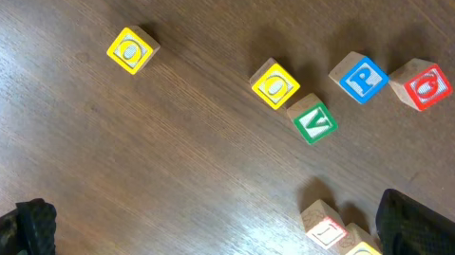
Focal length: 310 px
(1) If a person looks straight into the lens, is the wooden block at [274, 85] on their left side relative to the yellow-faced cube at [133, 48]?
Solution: Yes
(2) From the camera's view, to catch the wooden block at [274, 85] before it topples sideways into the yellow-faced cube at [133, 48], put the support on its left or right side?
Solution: Left
